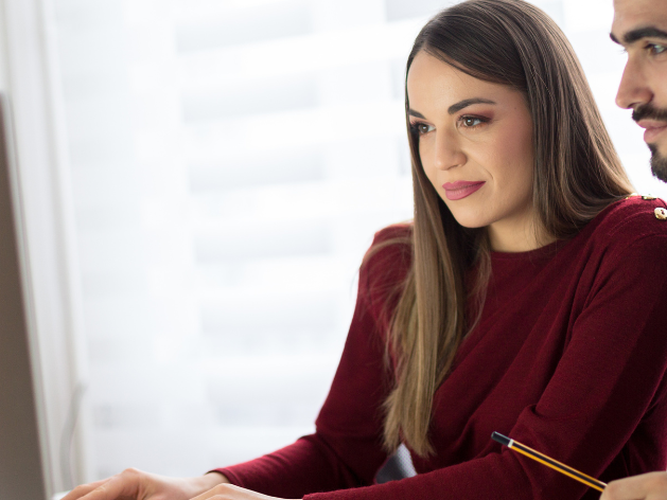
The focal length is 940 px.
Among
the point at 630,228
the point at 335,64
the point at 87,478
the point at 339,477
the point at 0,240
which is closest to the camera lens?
the point at 0,240

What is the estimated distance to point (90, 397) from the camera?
9.78 ft

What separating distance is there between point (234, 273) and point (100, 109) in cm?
67

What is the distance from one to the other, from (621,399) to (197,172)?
176 cm

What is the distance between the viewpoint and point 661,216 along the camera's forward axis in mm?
1327

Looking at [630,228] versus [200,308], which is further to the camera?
[200,308]

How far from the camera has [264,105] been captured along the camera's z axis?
2.64m

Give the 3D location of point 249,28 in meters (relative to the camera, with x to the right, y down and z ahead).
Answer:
(-0.23, -0.61, 2.65)

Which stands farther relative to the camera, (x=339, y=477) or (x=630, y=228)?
(x=339, y=477)

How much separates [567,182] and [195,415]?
5.32 feet

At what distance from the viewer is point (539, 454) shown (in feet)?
3.55

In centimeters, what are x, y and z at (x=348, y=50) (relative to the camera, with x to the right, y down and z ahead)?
(4, -52, 249)

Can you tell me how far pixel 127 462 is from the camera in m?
2.90

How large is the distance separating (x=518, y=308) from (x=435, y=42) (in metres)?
0.46

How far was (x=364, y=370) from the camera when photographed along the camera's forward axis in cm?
171

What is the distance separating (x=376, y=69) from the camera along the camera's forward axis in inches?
96.5

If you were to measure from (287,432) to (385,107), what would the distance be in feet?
3.03

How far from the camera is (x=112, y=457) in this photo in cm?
294

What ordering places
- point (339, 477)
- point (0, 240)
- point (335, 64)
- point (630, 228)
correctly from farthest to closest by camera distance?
point (335, 64), point (339, 477), point (630, 228), point (0, 240)

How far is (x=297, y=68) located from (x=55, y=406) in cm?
128

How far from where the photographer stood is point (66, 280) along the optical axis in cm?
298

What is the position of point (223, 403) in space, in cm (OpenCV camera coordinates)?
(-31, 44, 273)

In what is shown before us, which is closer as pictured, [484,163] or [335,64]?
[484,163]
